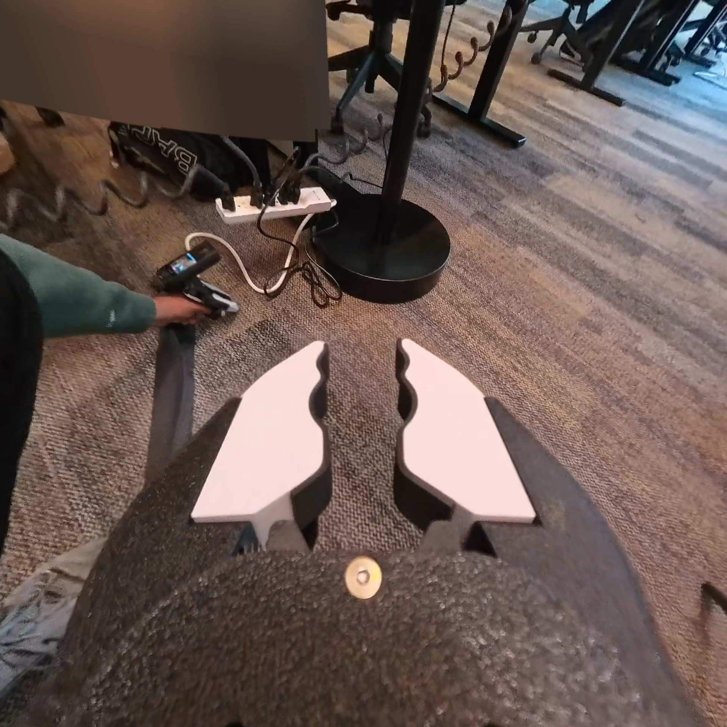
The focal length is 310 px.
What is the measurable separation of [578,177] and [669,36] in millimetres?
2362

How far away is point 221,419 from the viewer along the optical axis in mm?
86

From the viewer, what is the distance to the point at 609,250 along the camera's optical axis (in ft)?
3.546

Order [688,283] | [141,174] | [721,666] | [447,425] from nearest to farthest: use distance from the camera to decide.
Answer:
[447,425], [721,666], [141,174], [688,283]

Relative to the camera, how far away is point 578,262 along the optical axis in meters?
1.018

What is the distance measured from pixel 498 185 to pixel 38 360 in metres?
1.452

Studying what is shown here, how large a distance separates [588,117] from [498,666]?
267.4 centimetres

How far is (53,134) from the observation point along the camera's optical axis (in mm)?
1003

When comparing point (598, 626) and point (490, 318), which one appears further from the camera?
point (490, 318)

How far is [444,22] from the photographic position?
2454 millimetres

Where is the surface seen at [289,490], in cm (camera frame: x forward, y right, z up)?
(6.7, -1.6, -2.8)

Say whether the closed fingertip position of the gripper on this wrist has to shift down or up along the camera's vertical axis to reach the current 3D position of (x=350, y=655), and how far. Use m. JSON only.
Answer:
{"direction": "down", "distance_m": 0.048}

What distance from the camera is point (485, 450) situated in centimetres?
7.7

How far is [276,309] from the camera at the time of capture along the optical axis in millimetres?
745

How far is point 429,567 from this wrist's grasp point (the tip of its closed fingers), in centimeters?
10.3

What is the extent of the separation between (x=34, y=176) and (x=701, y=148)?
123.97 inches

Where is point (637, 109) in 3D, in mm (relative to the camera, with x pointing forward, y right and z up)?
(2019, 1811, 1683)

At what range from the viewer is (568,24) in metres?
2.288

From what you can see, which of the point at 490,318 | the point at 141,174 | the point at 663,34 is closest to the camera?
the point at 490,318

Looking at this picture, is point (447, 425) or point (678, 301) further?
point (678, 301)

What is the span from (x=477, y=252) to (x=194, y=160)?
2.846ft

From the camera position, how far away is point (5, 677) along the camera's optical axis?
0.365 m

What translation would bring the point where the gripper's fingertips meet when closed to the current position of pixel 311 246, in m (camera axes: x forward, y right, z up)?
(0.736, -0.151, 0.330)

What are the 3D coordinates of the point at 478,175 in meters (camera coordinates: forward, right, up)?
(1.244, 0.469, 0.765)

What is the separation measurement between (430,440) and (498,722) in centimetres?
4.8

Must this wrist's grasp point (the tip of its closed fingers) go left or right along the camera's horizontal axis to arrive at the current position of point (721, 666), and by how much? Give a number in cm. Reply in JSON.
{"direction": "right", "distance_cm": 56.8}
